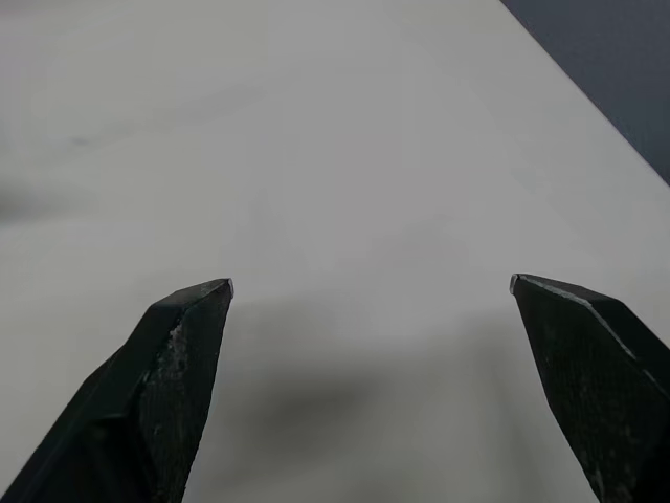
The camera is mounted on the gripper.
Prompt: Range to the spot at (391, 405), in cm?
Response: 10.7 cm

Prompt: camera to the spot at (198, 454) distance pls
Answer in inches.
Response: 3.1 in

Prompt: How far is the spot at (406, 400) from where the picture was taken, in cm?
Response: 10.8 cm

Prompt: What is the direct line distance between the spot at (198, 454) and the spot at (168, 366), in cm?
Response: 2.4 cm

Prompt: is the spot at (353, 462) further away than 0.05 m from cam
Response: yes

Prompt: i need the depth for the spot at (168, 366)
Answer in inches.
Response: 2.6 in

